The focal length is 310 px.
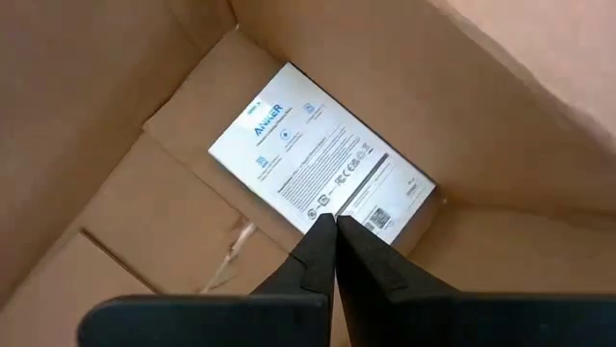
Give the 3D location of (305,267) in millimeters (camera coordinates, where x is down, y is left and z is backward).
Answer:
(20, 0, -68)

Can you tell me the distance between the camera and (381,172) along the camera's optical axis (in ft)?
0.743

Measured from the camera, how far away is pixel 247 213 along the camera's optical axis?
226 mm

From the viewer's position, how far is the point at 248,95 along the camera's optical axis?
0.229m

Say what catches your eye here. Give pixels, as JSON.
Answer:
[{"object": "white printed flat packet", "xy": [322, 173]}]

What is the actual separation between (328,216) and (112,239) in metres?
0.187

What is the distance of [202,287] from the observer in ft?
0.727

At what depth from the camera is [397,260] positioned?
71 millimetres

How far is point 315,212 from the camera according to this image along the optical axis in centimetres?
22.1

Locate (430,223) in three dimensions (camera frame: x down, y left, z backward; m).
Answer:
(0.036, -0.092, -0.230)

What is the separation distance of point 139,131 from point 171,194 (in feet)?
0.164

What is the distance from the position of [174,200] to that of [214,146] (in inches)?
1.93

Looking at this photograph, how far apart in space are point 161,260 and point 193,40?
154 millimetres

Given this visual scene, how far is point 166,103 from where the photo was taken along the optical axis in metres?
0.225

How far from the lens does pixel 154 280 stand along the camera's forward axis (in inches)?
8.64
